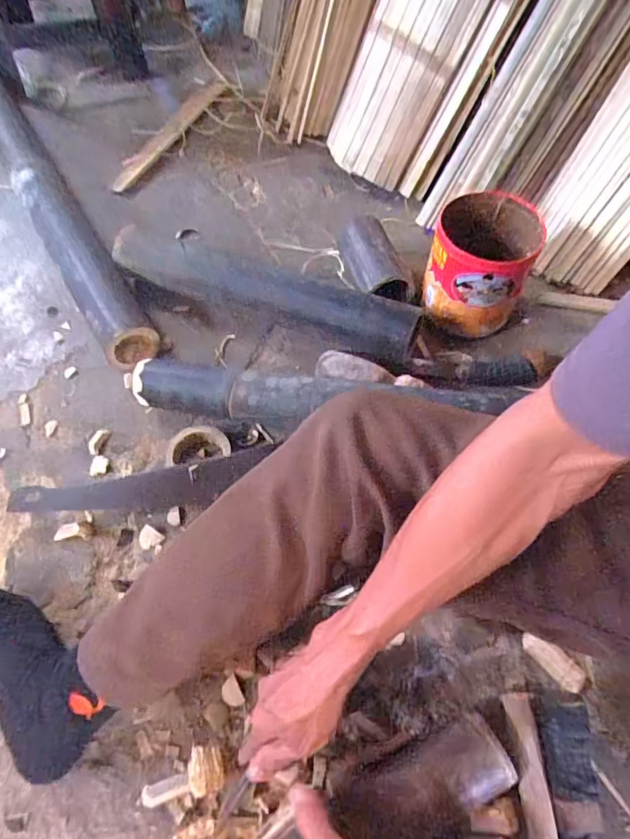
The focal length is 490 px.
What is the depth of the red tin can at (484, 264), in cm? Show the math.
Edges: (509, 192), (446, 329)
Actual size ~ 22.8 cm
Size in the image = sqrt((509 - 446)**2 + (329 - 192)**2) = 151 px
Distance = focal length * actual size / size in the image = 490 * 22.8 / 151 = 74.0 cm
